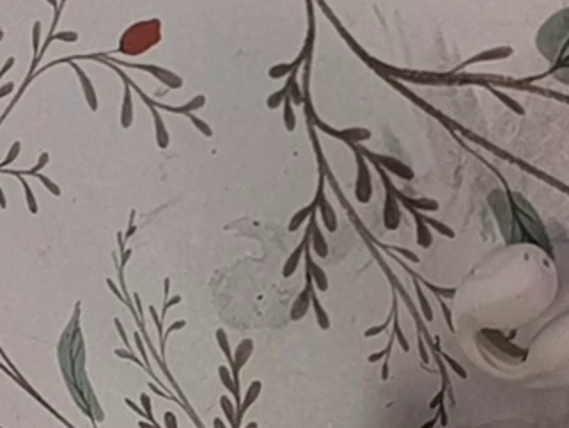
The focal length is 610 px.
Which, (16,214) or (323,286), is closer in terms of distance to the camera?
(323,286)

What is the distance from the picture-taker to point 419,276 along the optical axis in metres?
0.11

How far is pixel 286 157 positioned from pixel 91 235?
0.05 meters

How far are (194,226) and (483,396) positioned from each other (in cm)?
6.7

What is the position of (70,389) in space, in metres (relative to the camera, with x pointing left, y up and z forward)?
(0.054, -0.043, 0.140)

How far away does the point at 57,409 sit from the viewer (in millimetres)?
142

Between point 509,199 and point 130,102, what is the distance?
0.08 m

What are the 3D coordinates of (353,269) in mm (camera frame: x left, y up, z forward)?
(-13, -10, 114)

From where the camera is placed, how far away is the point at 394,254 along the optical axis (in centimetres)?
11.1

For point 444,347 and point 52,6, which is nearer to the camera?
point 444,347

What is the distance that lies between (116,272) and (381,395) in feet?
0.21

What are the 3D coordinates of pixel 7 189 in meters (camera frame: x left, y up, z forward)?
(0.071, 0.006, 0.145)

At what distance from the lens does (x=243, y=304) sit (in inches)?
4.81

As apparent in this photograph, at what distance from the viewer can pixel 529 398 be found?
0.337 ft

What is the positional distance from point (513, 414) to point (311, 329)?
4.2cm

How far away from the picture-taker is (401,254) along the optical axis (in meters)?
0.11

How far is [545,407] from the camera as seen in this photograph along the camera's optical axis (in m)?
0.10

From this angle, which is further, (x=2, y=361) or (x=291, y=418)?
(x=2, y=361)

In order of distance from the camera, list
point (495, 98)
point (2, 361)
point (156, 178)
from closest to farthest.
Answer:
point (495, 98) → point (156, 178) → point (2, 361)

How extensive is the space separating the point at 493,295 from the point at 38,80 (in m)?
0.12

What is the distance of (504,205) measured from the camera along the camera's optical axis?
10.3 cm

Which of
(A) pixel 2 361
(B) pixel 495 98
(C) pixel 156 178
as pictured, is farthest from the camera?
(A) pixel 2 361

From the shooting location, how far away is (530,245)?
0.09 metres
